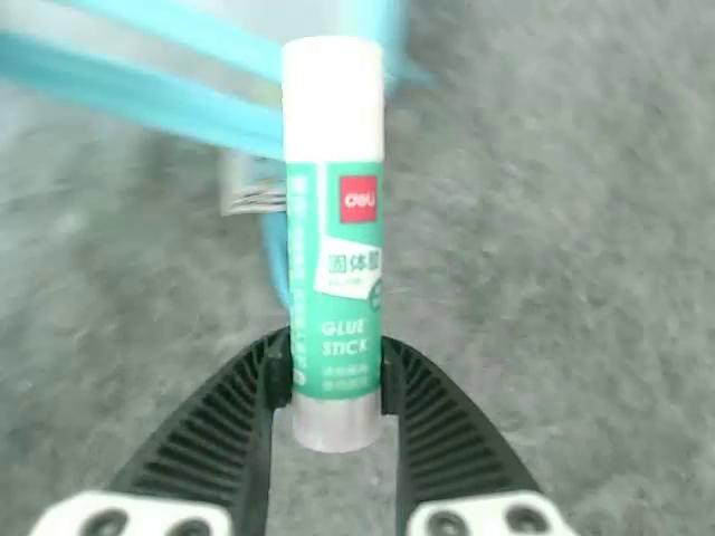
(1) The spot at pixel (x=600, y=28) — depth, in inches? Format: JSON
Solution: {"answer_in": 9.5}
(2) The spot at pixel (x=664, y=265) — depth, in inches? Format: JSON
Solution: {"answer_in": 9.5}
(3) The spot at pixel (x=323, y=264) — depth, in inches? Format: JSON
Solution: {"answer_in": 4.5}
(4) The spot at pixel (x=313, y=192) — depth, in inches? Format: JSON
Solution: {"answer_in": 4.4}
